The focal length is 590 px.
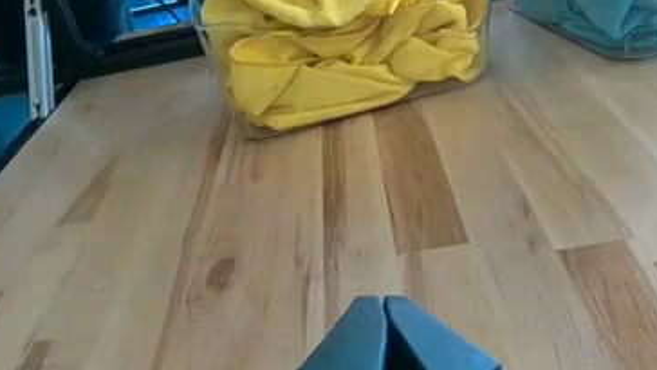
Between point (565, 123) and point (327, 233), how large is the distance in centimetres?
20.3

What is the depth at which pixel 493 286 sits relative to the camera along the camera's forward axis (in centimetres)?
31.1

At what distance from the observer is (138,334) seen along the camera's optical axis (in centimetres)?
33.2

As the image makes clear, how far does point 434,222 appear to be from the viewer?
0.368m

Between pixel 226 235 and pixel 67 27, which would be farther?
pixel 67 27

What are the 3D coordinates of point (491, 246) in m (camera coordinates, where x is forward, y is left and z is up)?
(0.339, -0.095, -0.036)

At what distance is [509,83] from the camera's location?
0.514 meters

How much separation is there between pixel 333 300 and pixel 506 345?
0.319ft

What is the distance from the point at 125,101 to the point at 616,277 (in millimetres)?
548

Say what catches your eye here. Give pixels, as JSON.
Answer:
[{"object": "clear basket", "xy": [473, 44]}]

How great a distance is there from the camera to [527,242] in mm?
336

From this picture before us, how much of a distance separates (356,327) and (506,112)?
415mm

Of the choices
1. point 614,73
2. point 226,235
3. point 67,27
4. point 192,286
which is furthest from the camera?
point 67,27

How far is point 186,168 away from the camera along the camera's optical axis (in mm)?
495

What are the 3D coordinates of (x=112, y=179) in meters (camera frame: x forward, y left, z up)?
(0.506, 0.186, 0.004)

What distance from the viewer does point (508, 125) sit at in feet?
1.489

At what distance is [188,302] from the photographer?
348mm

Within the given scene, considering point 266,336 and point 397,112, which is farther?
point 397,112
